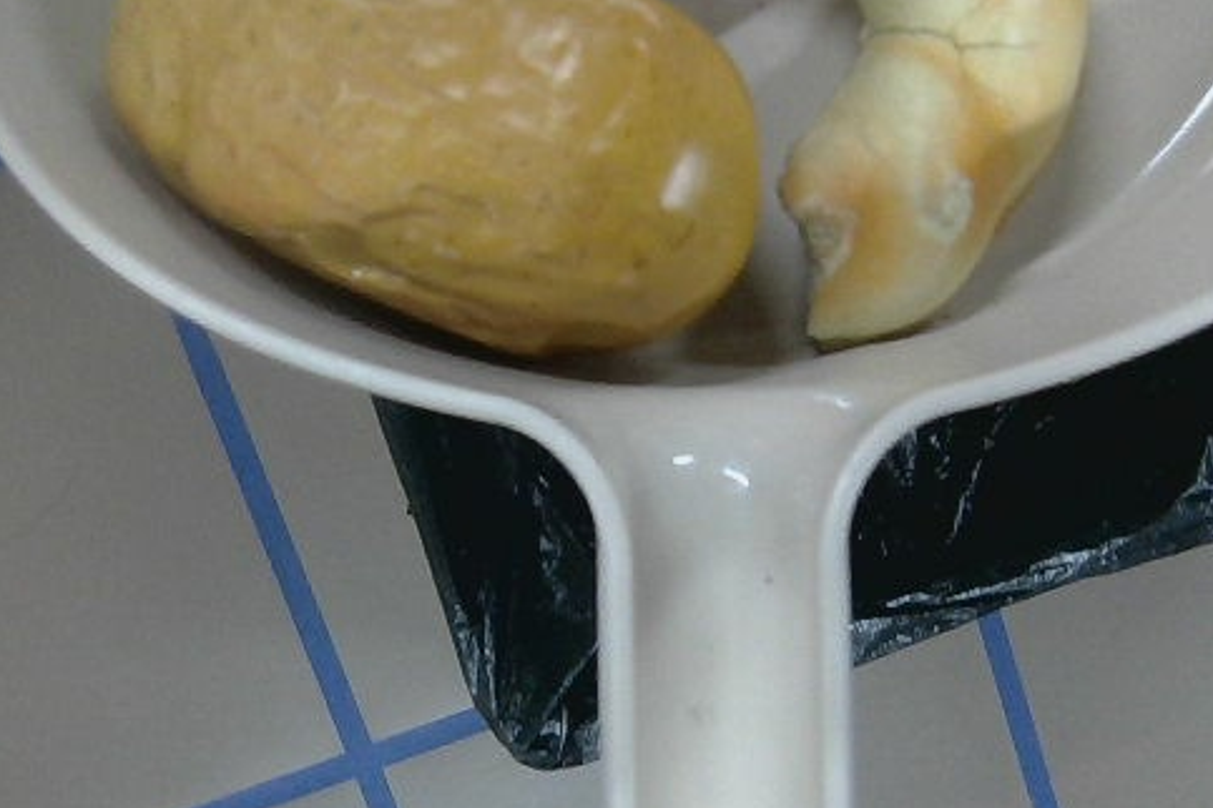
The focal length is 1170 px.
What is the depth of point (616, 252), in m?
0.16
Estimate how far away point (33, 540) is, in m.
0.40
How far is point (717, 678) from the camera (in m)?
0.14
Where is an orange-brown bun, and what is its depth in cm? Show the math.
Location: (433, 139)
Opposite edges: (141, 146), (757, 146)
Size in the image = 757 - 141 = 616 px
Physical size ~ 8.7 cm
Depth = focal length * physical size / size in the image = 1170 * 8.7 / 616 = 16.5 cm
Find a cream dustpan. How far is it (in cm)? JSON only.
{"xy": [722, 590], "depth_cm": 13.7}
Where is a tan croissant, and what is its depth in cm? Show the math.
Location: (948, 116)
Opposite edges: (821, 117), (1046, 159)
Size in the image = sqrt((1046 - 821)**2 + (159 - 117)**2) = 229 px
Physical size ~ 3.4 cm
Depth = focal length * physical size / size in the image = 1170 * 3.4 / 229 = 17.4 cm
